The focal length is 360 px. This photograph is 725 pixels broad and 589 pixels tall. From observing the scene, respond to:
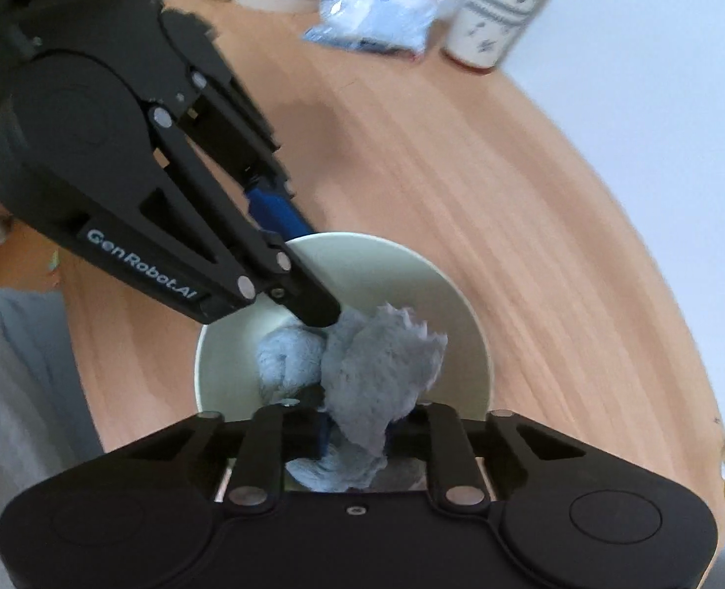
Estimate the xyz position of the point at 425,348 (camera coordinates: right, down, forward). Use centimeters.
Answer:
(2.0, 1.6, 11.1)

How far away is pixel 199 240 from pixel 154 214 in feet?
0.049

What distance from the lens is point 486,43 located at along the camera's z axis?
0.317m

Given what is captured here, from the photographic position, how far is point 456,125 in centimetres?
31.1

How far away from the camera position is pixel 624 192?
0.313m

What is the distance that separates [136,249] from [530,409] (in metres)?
0.237

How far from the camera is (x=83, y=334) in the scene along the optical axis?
0.180 m

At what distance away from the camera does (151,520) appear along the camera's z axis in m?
0.044

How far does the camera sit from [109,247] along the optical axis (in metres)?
0.072

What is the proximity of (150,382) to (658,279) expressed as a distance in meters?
0.462

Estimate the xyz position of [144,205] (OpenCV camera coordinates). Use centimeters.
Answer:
(-5.4, -2.3, 7.8)

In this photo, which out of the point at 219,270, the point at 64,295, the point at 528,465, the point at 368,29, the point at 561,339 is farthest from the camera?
the point at 368,29

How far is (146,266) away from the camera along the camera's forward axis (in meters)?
0.081

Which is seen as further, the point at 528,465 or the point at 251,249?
the point at 251,249

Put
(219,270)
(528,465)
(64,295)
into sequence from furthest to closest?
(64,295) > (219,270) > (528,465)

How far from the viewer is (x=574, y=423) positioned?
22.0 cm

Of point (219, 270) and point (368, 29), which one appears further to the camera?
point (368, 29)

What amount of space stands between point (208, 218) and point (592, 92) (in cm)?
39.8

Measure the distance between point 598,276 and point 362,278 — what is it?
0.770 feet

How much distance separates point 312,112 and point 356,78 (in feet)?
0.239

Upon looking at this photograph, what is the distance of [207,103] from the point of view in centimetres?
11.9

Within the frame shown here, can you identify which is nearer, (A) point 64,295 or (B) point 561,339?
(A) point 64,295

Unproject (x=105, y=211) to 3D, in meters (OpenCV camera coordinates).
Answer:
(-0.056, -0.019, 0.065)
